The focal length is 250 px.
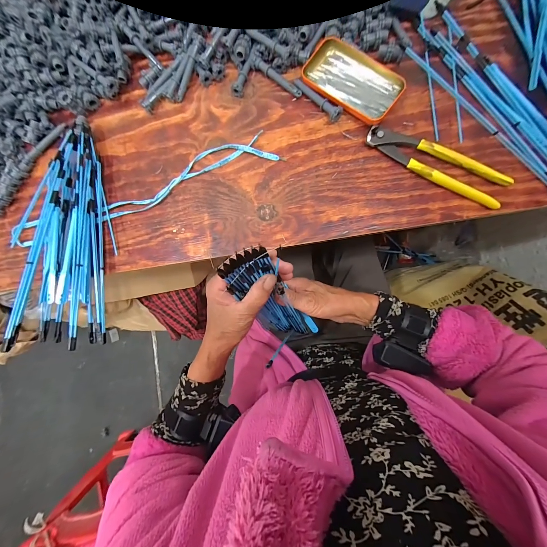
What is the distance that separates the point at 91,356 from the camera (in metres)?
1.31

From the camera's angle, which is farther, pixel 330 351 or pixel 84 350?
pixel 84 350

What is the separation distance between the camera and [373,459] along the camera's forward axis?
0.607 feet

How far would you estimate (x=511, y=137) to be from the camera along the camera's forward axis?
355mm

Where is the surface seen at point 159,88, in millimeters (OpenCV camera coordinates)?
(-193, -313, 415)

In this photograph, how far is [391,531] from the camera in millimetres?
144

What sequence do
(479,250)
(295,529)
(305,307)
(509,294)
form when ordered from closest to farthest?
1. (295,529)
2. (305,307)
3. (509,294)
4. (479,250)

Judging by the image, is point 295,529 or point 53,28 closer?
point 295,529

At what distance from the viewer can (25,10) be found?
1.273 feet

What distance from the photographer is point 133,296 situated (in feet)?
2.00

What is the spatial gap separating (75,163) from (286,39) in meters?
0.39

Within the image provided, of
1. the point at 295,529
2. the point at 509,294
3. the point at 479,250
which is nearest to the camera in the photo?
the point at 295,529

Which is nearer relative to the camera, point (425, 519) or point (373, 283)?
point (425, 519)

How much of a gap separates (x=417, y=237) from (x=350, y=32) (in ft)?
2.84

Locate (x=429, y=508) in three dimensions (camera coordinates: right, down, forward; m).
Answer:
(0.096, 0.145, 0.151)

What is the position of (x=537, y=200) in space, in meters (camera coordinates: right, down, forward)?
(0.372, -0.103, 0.347)

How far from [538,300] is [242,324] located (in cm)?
81.8

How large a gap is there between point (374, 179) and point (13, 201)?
62.6cm

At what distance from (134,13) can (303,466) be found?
652 millimetres

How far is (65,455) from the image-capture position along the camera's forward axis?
1324mm

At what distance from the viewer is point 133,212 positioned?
0.42 meters

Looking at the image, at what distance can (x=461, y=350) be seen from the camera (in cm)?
29.6

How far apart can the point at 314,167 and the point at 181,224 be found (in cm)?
23.1
